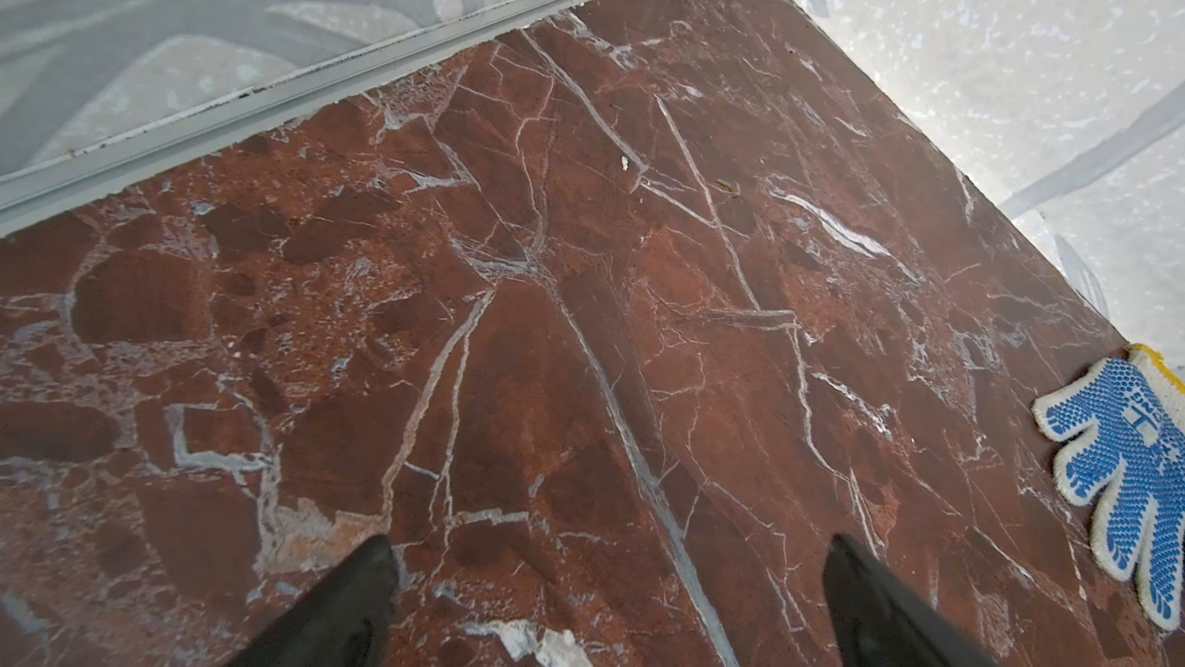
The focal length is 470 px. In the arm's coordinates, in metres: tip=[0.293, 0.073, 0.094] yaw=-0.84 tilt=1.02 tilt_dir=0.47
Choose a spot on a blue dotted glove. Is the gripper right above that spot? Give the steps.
Blue dotted glove: pixel (1141, 484)
Going straight down, the gripper lands at: (506, 567)
Offset right in the picture ≈ 0.425 m
Offset up in the picture ≈ 0.043 m
Picture right, in the arm's axes = (cos(yaw), sin(yaw)) = (cos(-0.84), sin(-0.84)) = (0.667, -0.745)
Picture up, in the arm's axes = (-sin(yaw), cos(yaw)) = (0.745, 0.667)
Move = offset right × picture right + offset up × picture up = 0.425 × (0.667, -0.745) + 0.043 × (0.745, 0.667) = (0.316, -0.288) m
Goal = tip + move = (0.293, 0.073) + (0.316, -0.288) = (0.609, -0.215) m
Distance to move = √(0.316² + (-0.288)²) = 0.428 m
Lined up (within 0.02 m)? 0.428 ≥ 0.02, so no
